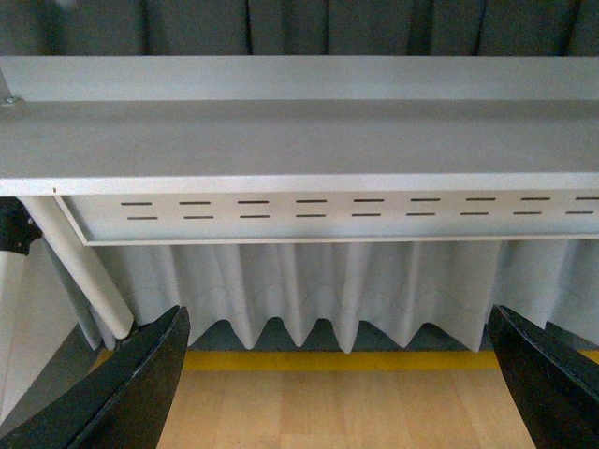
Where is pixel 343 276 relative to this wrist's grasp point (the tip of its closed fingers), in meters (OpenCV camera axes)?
(0.077, 0.068, 0.616)

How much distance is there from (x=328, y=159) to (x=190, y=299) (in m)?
0.49

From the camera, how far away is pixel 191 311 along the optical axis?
78.0 cm

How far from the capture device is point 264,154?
42.1cm

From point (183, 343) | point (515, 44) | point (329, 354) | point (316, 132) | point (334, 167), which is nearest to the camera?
point (183, 343)

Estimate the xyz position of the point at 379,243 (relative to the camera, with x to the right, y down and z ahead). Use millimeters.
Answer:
(152, 26, 709)

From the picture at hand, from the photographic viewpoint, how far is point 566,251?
725 millimetres

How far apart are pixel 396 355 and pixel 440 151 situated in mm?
492

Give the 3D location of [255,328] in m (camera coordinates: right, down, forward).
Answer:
(-0.092, 0.212, 0.800)

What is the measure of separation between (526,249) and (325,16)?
555 mm

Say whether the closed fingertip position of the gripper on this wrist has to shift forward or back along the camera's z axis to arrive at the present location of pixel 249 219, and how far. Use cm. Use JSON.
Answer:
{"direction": "forward", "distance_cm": 42.2}

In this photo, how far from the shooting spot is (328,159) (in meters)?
0.41

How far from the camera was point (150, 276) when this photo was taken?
73.8 cm

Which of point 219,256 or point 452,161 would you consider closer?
point 452,161

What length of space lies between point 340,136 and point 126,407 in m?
0.43

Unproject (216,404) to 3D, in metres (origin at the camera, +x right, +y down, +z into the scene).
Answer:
(-0.156, 0.331, 0.703)

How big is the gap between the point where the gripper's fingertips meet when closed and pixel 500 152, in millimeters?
418

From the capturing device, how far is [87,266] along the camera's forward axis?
1.925 ft

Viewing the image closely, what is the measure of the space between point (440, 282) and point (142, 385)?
74.1cm

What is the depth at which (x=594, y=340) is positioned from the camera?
0.64 m

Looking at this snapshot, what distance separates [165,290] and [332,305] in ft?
1.12

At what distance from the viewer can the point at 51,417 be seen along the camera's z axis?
0.204ft

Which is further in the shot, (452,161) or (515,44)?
(515,44)

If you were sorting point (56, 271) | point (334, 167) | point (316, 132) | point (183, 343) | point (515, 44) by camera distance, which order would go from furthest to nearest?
point (56, 271) > point (515, 44) > point (316, 132) > point (334, 167) > point (183, 343)

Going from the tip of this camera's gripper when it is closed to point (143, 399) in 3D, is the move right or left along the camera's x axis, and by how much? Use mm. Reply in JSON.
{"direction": "left", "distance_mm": 41}

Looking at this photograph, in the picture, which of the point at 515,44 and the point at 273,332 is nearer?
the point at 515,44

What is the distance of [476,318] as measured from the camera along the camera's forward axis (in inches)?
28.03
